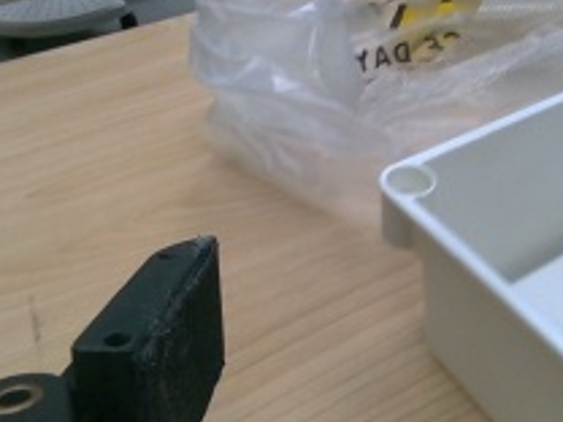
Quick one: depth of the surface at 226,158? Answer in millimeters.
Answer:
Roughly 349 mm.
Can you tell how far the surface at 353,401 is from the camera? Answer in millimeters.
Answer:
Around 221 mm.
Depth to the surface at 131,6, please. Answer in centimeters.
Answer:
That's 203.9 cm.
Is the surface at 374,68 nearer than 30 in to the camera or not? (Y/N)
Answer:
Y
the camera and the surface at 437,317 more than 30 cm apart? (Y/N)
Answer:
N
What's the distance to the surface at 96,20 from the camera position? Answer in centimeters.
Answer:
It's 183.9 cm away.
